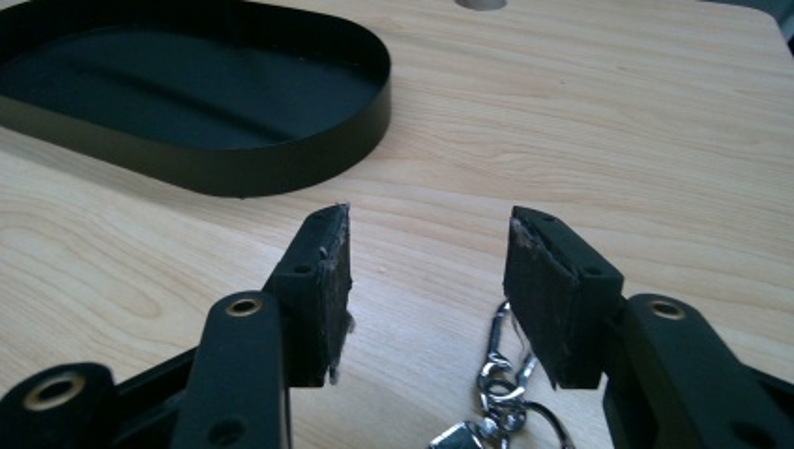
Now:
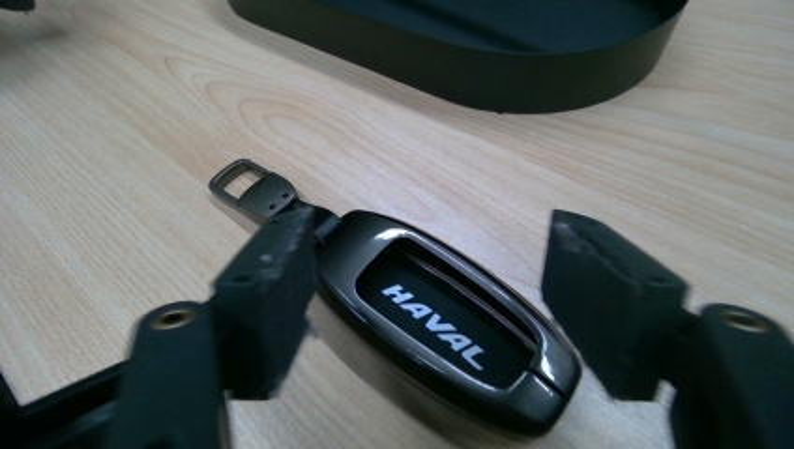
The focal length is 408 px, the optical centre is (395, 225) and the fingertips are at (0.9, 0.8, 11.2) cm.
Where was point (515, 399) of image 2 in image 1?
out of view
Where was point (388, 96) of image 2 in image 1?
[138, 193]
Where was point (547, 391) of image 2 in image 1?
out of view
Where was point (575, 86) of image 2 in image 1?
[305, 167]
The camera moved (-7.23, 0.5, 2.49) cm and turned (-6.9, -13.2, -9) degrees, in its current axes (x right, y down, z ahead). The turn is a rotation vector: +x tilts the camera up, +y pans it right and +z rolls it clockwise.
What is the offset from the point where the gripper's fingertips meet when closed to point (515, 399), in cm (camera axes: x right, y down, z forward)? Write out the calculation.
In image 1: out of view, so can't triangulate
Depth by eye ≈ 10.2 cm
Right of the camera = (x − centre x) × depth / focal length = (515 − 395) × 10.2 / 408 = 3.0 cm
Down from the camera = (y − centre y) × depth / focal length = (399 − 225) × 10.2 / 408 = 4.3 cm
Offset = (right, down, depth) − fingertips = (3.0, 4.3, 10.2) − (0.9, 0.8, 11.2) = (2.1, 3.5, -1.0) cm
Between the fingers? no
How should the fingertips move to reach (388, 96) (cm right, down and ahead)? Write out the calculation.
In image 1: (138, 193)
Lens distortion: small
With the camera's turn undone = (138, 193) rotated by (6.9, 13.2, 9) degrees = (261, 119)
Parallax in x = 261 − 388 = -127 px
Pixels from centre = 261 − 395 = -134 px
Depth = (focal length × move right − pixels from centre × move ahead) / parallax = (408 × (-7.23) − (-134) × 2.49) / (-127) = (-2949.84 − (-333.66)) / (-127) = -2616.18 / (-127) = 20.6 cm
Right of the camera = (x − centre x) × depth / focal length = (388 − 395) × 20.6 / 408 = -0.4 cm
Down from the camera = (y − centre y) × depth / focal length = (96 − 225) × 20.6 / 408 = -6.5 cm
Offset = (right, down, depth) − fingertips = (-0.4, -6.5, 20.6) − (0.9, 0.8, 11.2) = (-1.3, -7.3, 9.4) cm
Between the fingers? no
